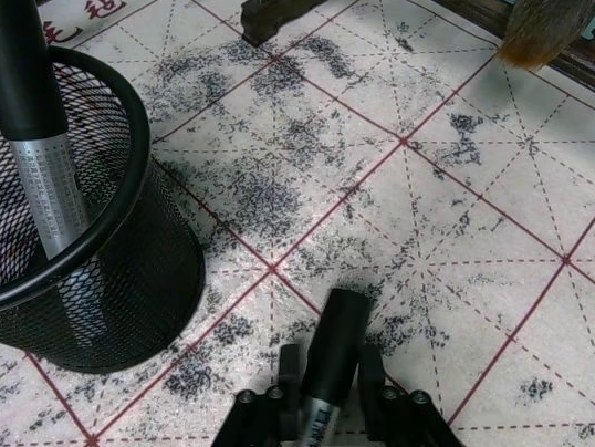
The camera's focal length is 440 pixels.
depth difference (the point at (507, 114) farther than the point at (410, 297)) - 48 millimetres
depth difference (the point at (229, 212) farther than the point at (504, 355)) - 34 millimetres
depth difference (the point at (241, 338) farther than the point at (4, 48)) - 72 millimetres
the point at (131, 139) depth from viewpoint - 122 millimetres
